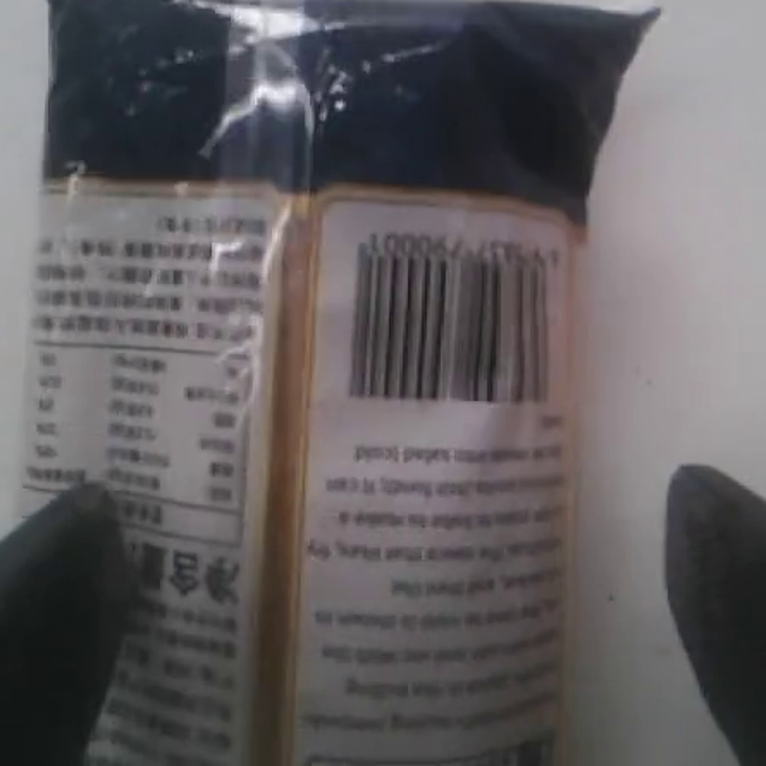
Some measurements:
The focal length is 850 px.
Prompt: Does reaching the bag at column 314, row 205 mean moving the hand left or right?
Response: Looks like left.

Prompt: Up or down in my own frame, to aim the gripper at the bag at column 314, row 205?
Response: Go up.

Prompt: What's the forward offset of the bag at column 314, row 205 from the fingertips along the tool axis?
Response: About 0.014 m, forward only.

